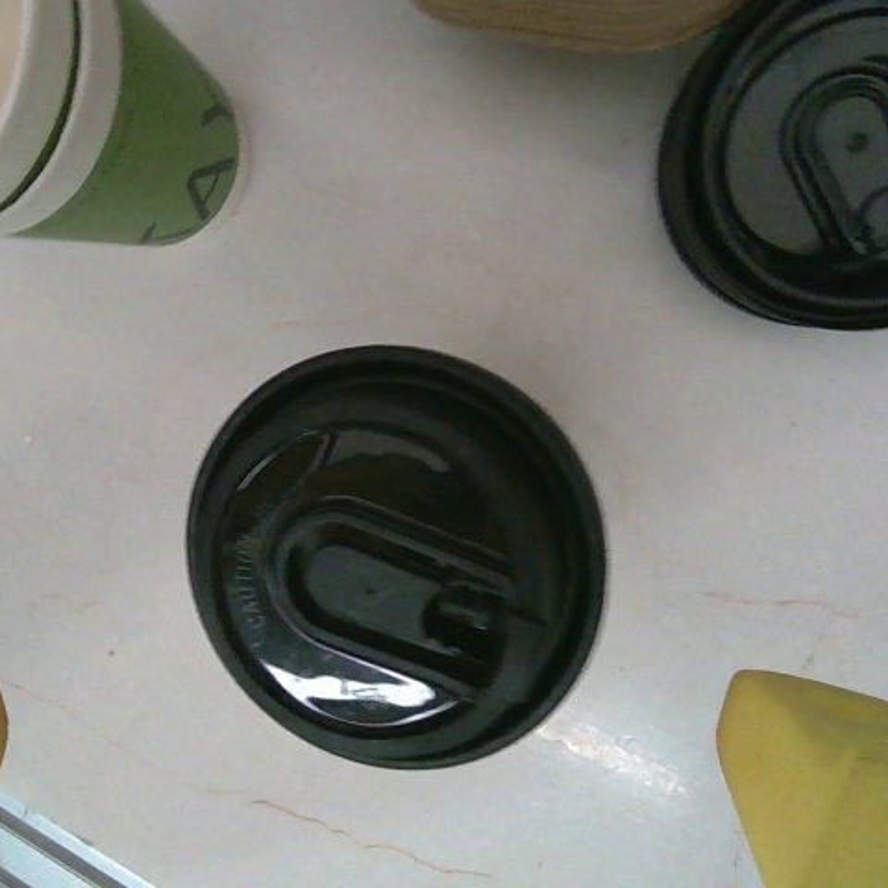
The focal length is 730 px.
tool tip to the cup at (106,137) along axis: 12.0 cm
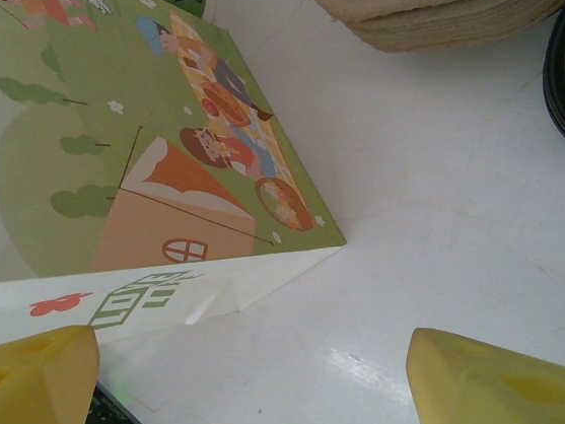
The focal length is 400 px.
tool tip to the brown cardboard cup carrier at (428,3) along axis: 9.8 cm
